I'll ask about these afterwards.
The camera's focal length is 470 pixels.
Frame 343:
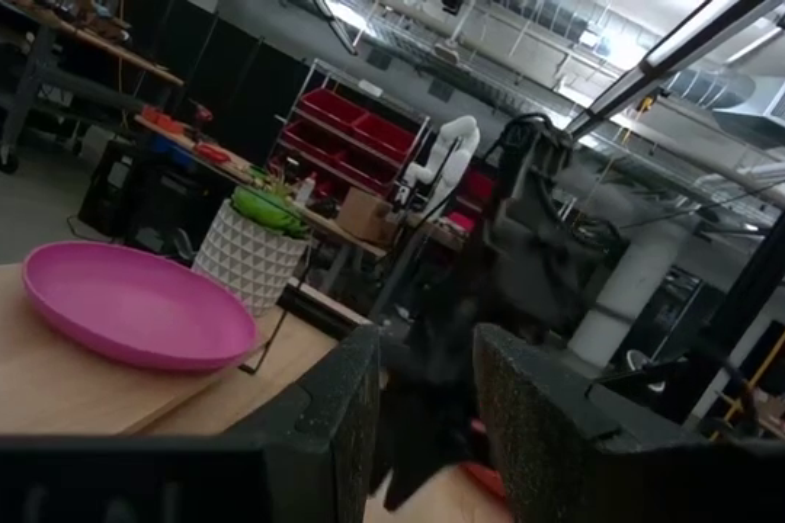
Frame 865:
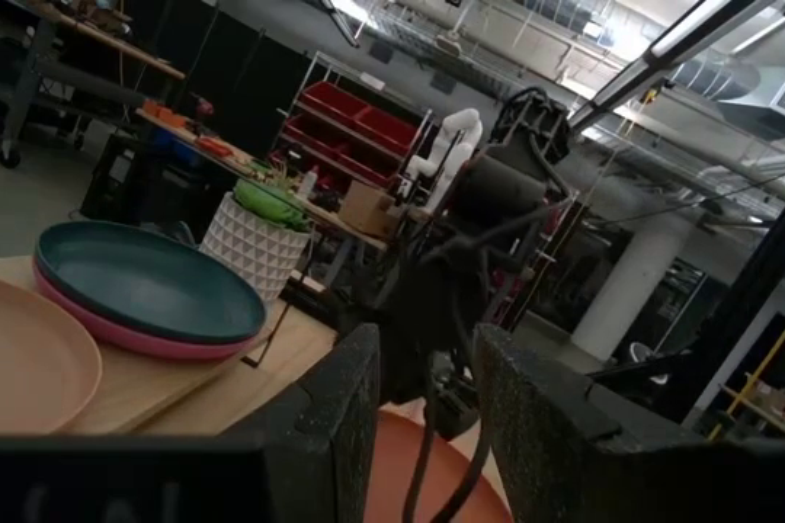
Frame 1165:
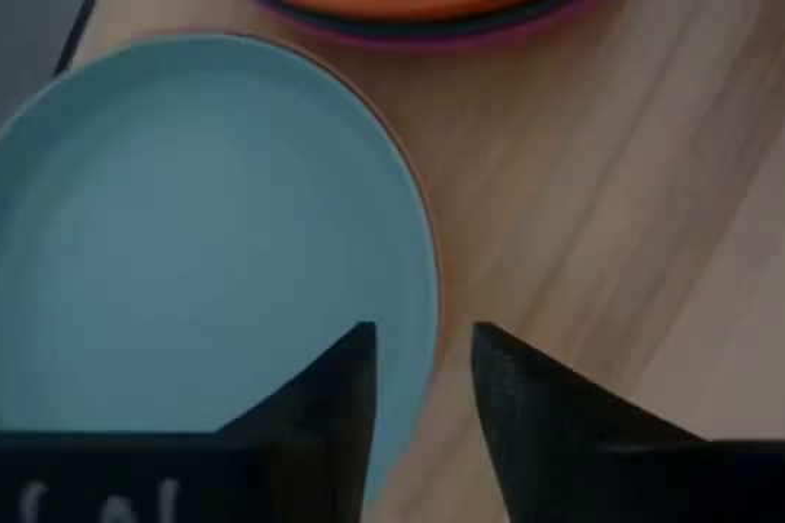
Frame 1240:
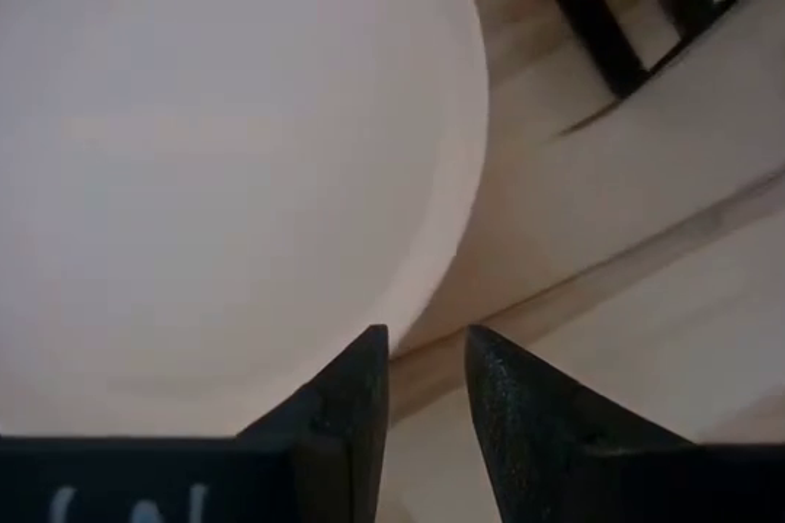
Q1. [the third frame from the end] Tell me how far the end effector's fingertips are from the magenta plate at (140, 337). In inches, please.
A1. 12.2

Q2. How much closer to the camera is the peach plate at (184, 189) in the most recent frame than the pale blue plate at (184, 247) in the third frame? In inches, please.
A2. 1.9

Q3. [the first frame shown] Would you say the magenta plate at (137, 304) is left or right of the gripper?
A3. left

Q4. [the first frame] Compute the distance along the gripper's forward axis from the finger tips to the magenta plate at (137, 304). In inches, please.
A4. 12.3

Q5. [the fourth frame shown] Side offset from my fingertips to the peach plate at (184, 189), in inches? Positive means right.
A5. -2.8

